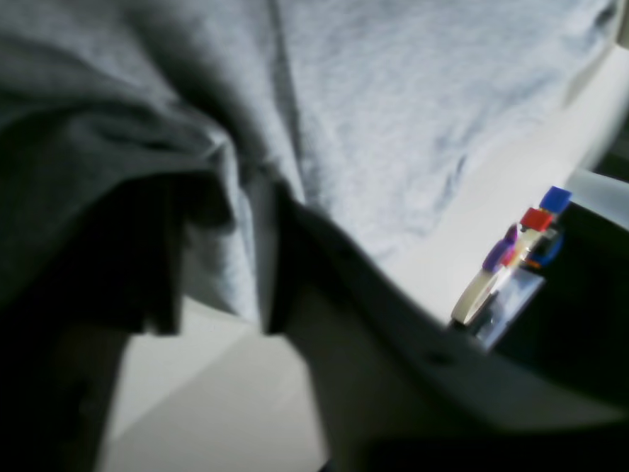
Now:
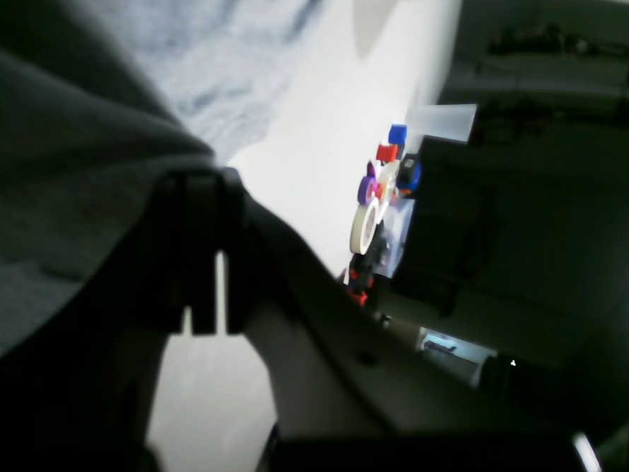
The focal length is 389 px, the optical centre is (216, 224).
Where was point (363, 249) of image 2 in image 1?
[465, 319]
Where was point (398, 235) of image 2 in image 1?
[510, 314]
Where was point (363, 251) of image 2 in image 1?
[465, 321]
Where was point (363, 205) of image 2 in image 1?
[488, 273]
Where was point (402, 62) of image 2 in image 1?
[598, 121]
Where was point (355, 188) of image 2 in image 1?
[486, 251]
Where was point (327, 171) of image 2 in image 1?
[474, 232]
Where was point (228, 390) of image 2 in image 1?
[286, 439]
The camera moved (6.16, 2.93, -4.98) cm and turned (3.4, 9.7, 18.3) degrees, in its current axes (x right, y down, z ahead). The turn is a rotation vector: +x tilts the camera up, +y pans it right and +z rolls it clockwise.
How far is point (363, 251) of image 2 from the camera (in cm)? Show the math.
Same point in image 1: (465, 321)
Lens distortion: small
With the camera's turn undone = (465, 321) rotated by (-3.4, -9.7, -18.3) degrees = (402, 268)
Shift in x = 402 - 363 = 39 px
Pixels from centre = 402 - 216 = 186 px
Depth = (focal length * move right - pixels from centre * move ahead) / shift = (389 * 6.16 - 186 * (-4.98)) / 39 = (2396.24 - (-926.28)) / 39 = 3322.52 / 39 = 85.2 cm
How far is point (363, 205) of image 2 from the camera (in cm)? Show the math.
Same point in image 1: (488, 273)
Lens distortion: small
With the camera's turn undone = (488, 273) rotated by (-3.4, -9.7, -18.3) degrees = (406, 220)
Shift in x = 406 - 363 = 43 px
Pixels from centre = 406 - 216 = 190 px
Depth = (focal length * move right - pixels from centre * move ahead) / shift = (389 * 6.16 - 190 * (-4.98)) / 43 = (2396.24 - (-946.2)) / 43 = 3342.44 / 43 = 77.7 cm
